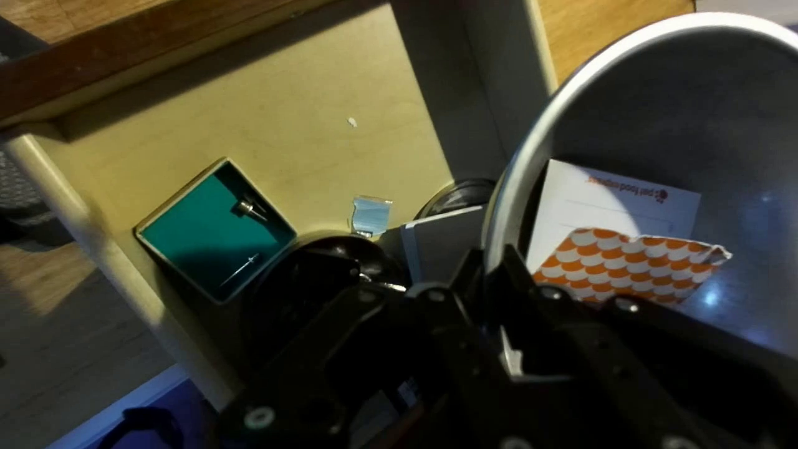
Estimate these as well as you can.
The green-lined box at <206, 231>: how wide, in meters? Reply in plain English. The green-lined box at <206, 231> measures 0.070 m across.
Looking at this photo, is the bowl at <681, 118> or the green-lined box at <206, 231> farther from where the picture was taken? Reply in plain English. From the camera's viewpoint, the farther of the bowl at <681, 118> and the green-lined box at <206, 231> is the green-lined box.
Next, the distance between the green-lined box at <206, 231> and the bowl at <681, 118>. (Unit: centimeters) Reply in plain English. The direct distance between the green-lined box at <206, 231> and the bowl at <681, 118> works out to 26.4 cm.
